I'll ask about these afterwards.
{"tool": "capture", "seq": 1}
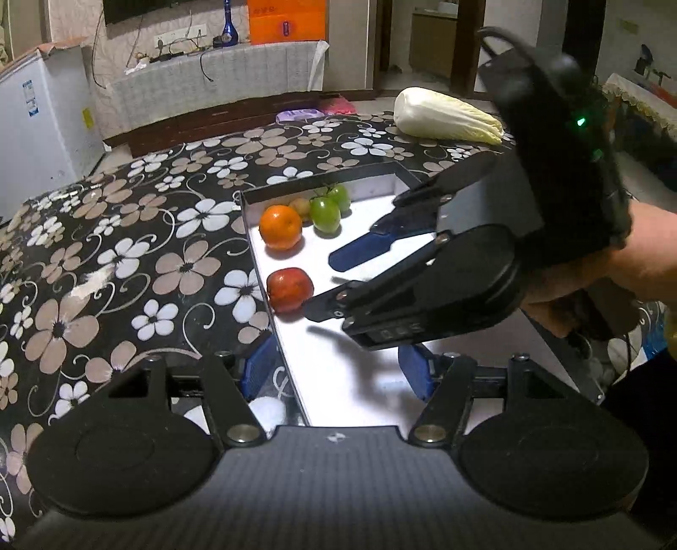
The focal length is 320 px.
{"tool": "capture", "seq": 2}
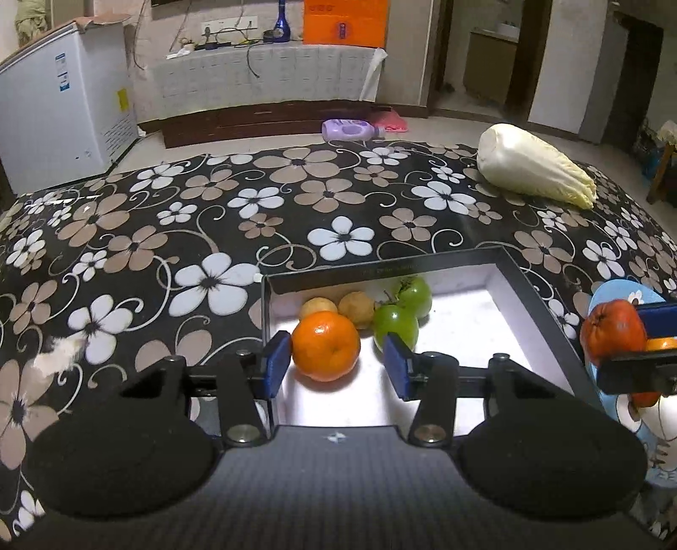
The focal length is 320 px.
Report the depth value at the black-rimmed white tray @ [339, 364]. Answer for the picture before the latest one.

20.9 centimetres.

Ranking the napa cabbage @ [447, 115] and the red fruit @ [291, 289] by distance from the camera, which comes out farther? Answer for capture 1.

The napa cabbage.

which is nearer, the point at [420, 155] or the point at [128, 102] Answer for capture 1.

The point at [420, 155].

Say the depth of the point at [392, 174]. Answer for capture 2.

37.2 centimetres.

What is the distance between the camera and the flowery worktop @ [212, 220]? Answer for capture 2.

29.0 centimetres.

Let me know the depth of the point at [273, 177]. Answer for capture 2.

35.4 centimetres.

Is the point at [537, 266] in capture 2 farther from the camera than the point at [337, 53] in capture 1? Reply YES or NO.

NO.

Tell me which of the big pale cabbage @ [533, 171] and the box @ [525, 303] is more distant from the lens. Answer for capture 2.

The big pale cabbage.

